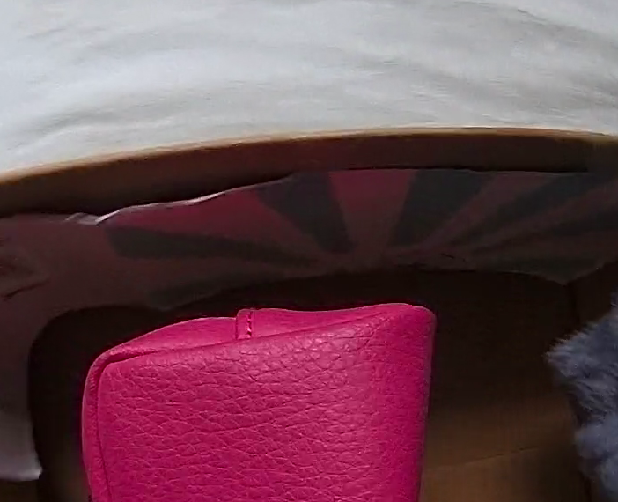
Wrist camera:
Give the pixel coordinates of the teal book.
Teal book not found.
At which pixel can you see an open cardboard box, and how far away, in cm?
[332, 144], 10.1 cm
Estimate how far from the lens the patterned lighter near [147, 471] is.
Not visible.
